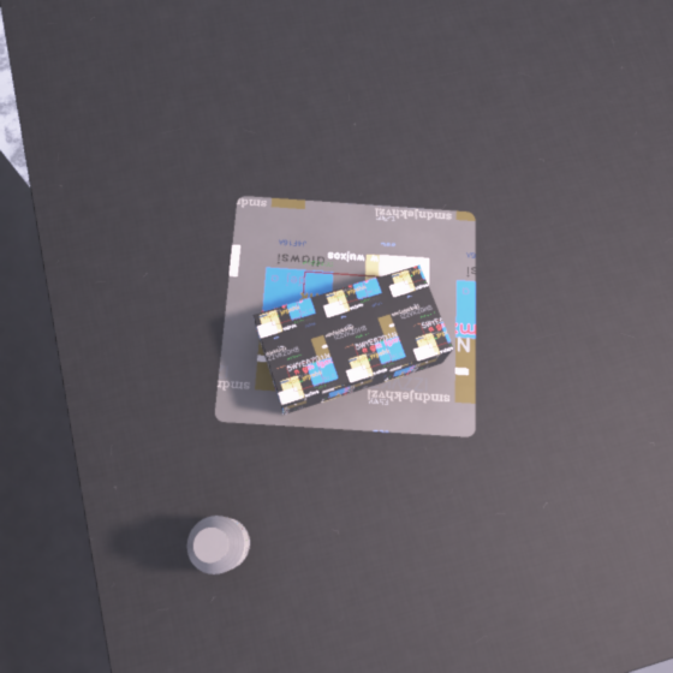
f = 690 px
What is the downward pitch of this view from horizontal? 74°
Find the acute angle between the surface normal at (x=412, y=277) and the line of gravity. 0°
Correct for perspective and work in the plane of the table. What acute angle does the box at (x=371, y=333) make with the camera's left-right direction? 19°
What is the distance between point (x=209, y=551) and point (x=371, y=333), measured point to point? 26.8 centimeters
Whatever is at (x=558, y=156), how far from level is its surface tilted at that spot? 0°
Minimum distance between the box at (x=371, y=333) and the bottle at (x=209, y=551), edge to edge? 12.1 centimeters
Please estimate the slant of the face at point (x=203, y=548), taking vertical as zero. 90°
